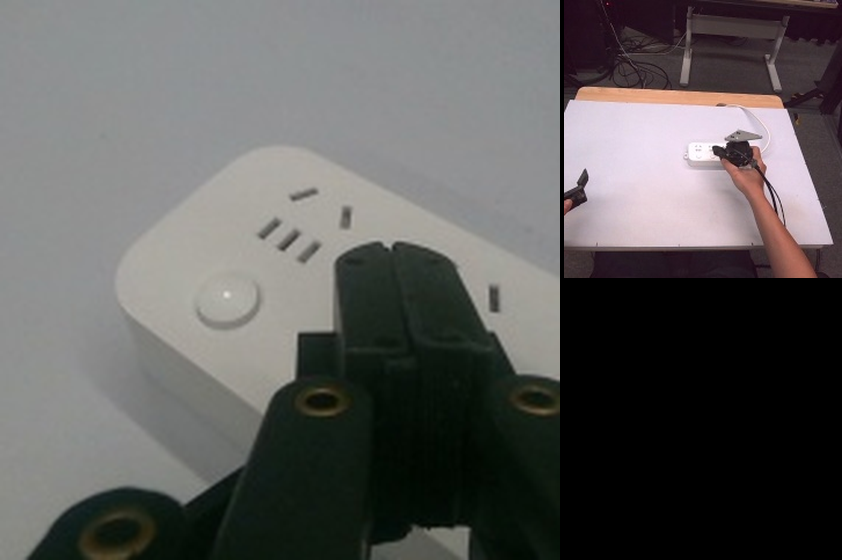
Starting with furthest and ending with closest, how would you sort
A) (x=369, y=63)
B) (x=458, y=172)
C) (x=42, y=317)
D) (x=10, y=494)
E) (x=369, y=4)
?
(x=369, y=4) → (x=369, y=63) → (x=458, y=172) → (x=42, y=317) → (x=10, y=494)

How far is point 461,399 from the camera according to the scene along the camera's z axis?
0.075 metres

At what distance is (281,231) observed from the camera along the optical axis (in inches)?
6.35

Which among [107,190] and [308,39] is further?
[308,39]

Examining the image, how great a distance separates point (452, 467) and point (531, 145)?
17.1cm

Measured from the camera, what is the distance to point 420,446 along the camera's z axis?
0.076m

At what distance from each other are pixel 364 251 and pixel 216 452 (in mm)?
82

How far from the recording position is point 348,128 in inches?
9.00

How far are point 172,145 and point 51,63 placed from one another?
0.077 metres

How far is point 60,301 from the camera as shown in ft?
0.630

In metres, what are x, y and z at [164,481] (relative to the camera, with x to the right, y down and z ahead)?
(-0.028, 0.049, 0.158)

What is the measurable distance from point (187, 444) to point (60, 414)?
0.035m

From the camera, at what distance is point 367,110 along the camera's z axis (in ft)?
0.768

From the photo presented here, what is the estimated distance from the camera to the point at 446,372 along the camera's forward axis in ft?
0.245

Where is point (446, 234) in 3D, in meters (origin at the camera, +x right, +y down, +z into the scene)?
(0.042, -0.011, 0.158)

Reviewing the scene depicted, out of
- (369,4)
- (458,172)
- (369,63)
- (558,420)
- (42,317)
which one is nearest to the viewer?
(558,420)

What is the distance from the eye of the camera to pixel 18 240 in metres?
0.208

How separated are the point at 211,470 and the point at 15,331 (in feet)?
0.236

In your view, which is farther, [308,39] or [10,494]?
[308,39]

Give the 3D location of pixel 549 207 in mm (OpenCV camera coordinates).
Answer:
(87, -23, 201)

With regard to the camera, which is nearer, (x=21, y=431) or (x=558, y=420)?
(x=558, y=420)

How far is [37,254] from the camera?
20.3 cm
